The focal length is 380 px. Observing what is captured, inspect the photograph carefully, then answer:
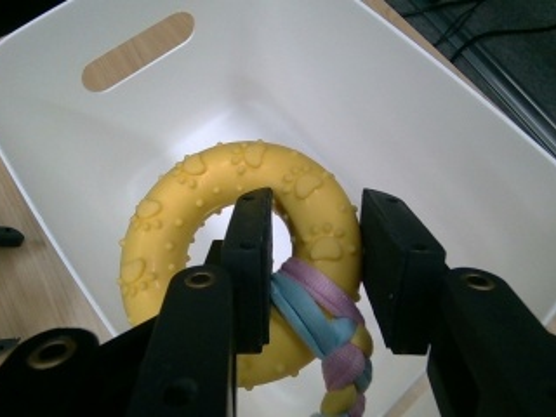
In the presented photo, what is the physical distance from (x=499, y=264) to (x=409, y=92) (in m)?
0.106

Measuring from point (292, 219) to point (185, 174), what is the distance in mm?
33

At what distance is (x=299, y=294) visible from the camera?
8.6 cm

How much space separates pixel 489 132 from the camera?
0.172 meters

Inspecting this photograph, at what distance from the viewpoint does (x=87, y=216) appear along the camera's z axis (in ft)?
0.733

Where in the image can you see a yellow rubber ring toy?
[179,226]

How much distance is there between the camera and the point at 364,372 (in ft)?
0.270

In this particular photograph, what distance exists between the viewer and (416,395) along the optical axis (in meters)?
0.258

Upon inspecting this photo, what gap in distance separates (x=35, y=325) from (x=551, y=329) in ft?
1.254

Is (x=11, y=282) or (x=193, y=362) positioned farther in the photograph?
(x=11, y=282)

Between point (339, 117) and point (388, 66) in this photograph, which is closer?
point (388, 66)

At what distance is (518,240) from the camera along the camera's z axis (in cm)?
18.6

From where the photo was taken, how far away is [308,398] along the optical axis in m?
0.261

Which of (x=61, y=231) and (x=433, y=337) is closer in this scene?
(x=433, y=337)

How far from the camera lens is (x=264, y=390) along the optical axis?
0.264m

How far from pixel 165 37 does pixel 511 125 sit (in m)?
0.333

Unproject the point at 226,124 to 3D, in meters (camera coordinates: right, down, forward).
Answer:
(-0.044, -0.073, 0.329)

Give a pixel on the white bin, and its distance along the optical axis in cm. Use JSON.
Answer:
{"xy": [456, 131], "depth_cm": 18.8}

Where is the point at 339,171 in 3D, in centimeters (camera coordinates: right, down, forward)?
(5.0, -3.0, 30.4)
